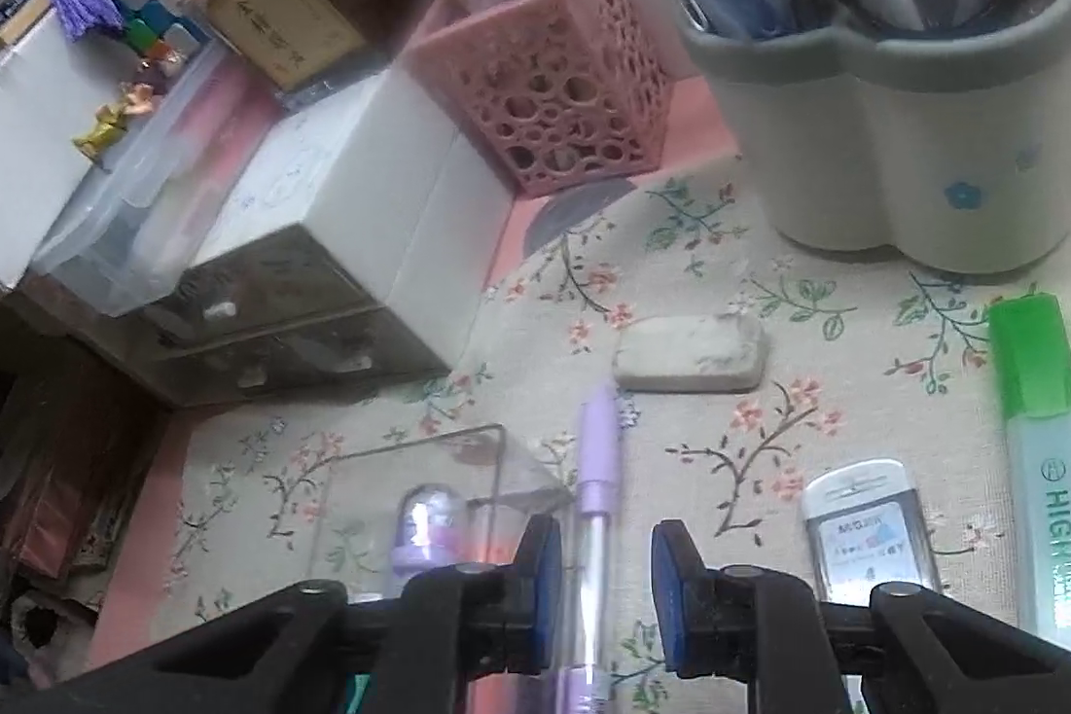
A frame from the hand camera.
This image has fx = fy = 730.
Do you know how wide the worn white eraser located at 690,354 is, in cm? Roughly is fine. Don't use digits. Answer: three centimetres
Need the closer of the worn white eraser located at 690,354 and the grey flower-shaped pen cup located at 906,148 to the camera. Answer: the grey flower-shaped pen cup
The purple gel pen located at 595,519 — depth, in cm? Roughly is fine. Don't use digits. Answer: twenty-two centimetres
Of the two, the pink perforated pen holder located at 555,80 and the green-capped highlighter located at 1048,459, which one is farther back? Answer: the pink perforated pen holder
